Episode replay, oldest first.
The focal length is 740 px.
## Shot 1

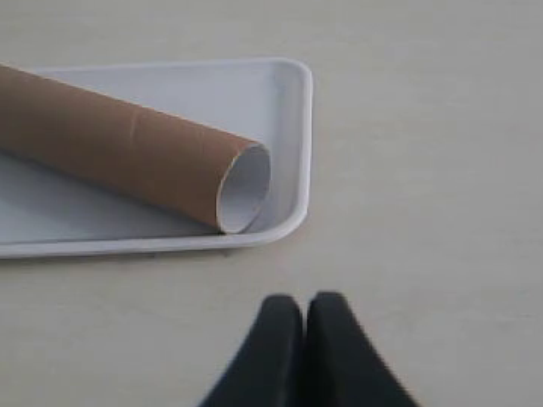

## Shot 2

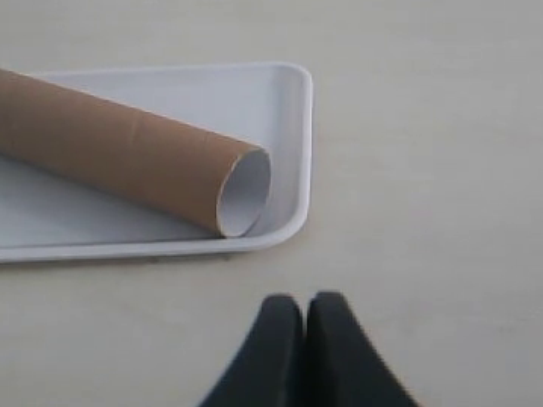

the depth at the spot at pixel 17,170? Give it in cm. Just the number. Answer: 48.0
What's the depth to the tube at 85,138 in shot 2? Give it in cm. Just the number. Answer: 41.8
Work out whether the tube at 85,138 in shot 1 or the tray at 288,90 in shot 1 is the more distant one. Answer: tray
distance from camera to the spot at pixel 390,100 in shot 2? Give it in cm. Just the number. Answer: 50.4
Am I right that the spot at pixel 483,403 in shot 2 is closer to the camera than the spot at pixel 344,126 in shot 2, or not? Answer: yes
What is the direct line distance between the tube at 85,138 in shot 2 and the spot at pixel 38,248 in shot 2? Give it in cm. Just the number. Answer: 6.4
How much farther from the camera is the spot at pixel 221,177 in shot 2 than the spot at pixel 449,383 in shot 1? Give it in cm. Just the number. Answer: 5.5
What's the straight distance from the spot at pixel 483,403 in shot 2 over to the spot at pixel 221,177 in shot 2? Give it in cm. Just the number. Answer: 15.9
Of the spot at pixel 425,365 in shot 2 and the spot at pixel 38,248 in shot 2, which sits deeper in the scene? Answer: spot at pixel 38,248 in shot 2
